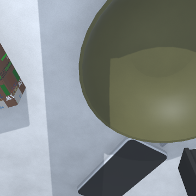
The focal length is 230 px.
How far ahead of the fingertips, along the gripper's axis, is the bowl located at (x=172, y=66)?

Estimated 5.6in.

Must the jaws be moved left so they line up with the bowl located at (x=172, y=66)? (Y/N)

N

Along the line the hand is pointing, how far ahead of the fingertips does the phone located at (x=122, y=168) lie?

5.3in from the fingertips.

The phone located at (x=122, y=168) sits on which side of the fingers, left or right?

Right.

